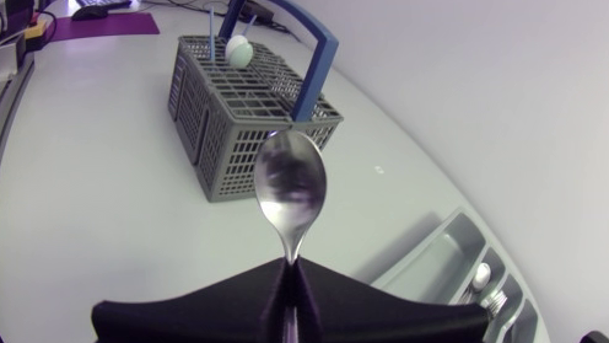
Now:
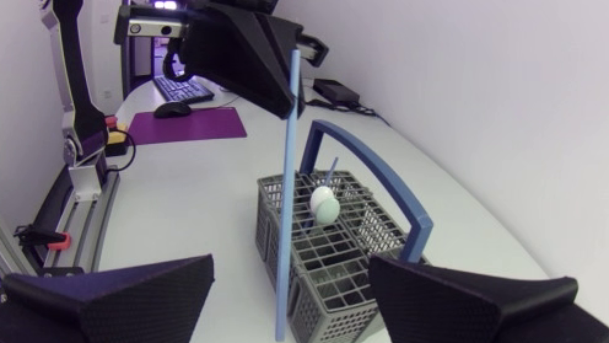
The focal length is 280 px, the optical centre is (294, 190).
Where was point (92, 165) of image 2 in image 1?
[13, 44]
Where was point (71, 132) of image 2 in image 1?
[1, 7]
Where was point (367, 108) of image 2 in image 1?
[279, 25]
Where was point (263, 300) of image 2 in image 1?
[170, 155]
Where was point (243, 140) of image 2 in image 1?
[156, 37]
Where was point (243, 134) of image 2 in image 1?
[157, 32]
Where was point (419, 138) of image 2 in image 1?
hidden
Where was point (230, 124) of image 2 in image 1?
[144, 25]
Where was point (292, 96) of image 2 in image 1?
moved
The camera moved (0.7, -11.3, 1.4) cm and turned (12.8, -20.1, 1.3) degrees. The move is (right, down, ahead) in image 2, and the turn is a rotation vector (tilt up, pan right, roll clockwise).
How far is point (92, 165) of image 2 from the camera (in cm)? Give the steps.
In image 1: (13, 44)
Lens distortion: too large to triangulate
Estimated depth ≈ 38.8 cm
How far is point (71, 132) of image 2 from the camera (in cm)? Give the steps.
In image 1: (1, 7)
Lens distortion: too large to triangulate
Estimated depth ≈ 33.8 cm
